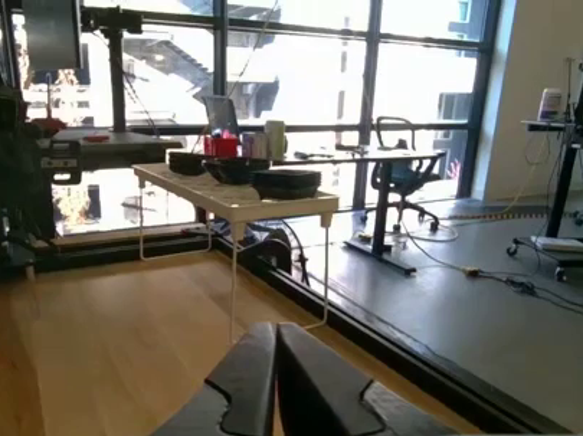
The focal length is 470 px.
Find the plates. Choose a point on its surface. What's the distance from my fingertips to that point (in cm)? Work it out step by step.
Where the fingertips would meet: pixel (281, 340), depth ≈ 10.9 cm
Plates: pixel (287, 183), depth ≈ 51.6 cm
Forward = object depth - fingertip depth = 51.6 - 10.9 = 40.7 cm
Right of the fingertips ≈ 4.6 cm
Down from the fingertips ≈ -10.2 cm
Straight-line distance = √(forward² + right² + down²) = √(40.7² + 4.6² + (-10.2)²) = 42.2 cm
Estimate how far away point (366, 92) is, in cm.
388.4
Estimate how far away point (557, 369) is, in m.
2.026
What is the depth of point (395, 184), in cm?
368.1
